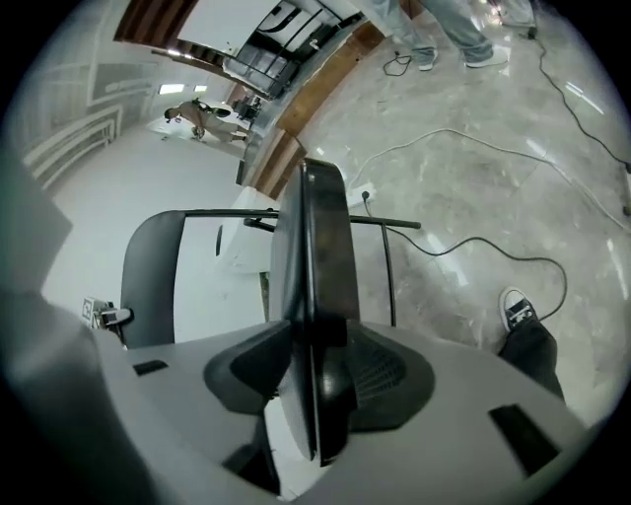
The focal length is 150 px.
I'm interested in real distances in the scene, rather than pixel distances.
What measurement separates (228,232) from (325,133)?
3.650ft

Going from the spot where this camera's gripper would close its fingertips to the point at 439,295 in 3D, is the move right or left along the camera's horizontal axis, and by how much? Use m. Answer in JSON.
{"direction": "right", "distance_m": 0.433}

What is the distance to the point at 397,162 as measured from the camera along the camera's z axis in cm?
59.9

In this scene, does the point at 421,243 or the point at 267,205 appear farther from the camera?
the point at 267,205

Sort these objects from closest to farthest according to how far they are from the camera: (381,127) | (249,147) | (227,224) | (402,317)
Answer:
(402,317) < (381,127) < (227,224) < (249,147)

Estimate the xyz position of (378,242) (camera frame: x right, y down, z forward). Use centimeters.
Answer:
(28.1, -3.1, 64.4)

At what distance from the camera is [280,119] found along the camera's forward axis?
4.334ft

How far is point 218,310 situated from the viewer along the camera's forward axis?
0.967 meters

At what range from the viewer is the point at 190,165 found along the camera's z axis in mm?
1567

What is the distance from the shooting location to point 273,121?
1.435 m

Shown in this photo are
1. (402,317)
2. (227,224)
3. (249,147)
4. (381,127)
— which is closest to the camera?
(402,317)

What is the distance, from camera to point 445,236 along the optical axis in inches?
17.00

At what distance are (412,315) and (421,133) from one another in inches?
31.61

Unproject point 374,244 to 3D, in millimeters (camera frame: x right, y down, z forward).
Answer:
(266, -22, 655)

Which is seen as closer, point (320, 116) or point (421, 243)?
point (421, 243)

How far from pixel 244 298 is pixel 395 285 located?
1146mm

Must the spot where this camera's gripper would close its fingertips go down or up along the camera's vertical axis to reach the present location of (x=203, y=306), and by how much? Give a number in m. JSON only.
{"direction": "down", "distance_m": 0.373}

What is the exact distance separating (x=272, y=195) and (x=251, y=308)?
1.179m

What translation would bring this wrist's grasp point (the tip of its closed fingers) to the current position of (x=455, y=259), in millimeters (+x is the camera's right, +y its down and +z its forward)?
(479, -16, 291)

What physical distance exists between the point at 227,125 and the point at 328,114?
2327 millimetres

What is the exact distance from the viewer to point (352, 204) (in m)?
0.740

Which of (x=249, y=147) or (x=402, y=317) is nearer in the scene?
(x=402, y=317)

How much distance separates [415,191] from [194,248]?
160.6 cm

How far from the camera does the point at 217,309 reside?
38.06 inches

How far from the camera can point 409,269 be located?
511mm

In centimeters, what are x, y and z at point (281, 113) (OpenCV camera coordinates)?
(-38.1, -148.9, 128.5)

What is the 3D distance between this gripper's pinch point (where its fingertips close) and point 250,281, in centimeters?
134.3
